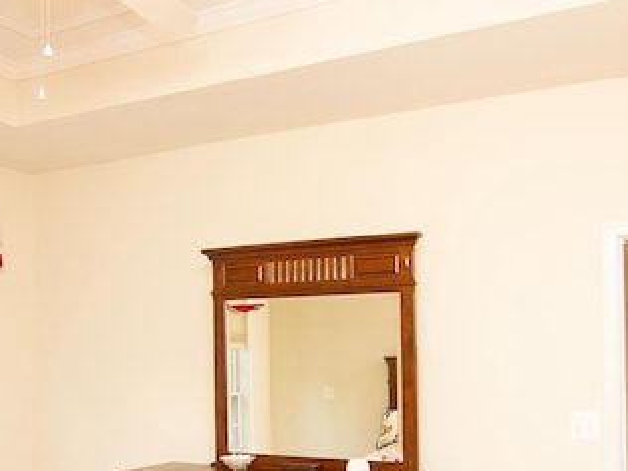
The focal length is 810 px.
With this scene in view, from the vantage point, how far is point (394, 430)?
140 inches

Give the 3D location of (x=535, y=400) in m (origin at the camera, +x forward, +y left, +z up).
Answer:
(3.33, -0.93, -0.69)

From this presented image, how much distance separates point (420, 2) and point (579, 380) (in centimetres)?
161

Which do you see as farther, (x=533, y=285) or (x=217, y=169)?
(x=217, y=169)

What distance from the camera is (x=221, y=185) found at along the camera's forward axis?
4210mm

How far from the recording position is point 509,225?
3462 mm

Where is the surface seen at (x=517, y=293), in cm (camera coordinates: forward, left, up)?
(341, -87, -25)

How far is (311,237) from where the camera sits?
393 cm

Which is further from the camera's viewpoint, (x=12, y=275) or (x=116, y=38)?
(x=12, y=275)

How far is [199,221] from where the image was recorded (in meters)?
4.26

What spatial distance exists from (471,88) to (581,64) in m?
0.46

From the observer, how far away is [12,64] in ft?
12.6

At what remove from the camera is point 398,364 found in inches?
141

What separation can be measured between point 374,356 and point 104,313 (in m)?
1.69

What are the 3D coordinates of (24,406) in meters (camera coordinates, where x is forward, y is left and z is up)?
(4.62, 1.68, -0.99)

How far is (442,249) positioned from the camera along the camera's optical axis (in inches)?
142

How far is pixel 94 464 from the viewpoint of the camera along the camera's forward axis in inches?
175

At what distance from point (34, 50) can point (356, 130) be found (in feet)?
4.94

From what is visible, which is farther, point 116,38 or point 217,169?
point 217,169

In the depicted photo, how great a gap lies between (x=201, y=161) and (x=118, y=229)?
0.66 metres

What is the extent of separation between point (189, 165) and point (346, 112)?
1.01 m
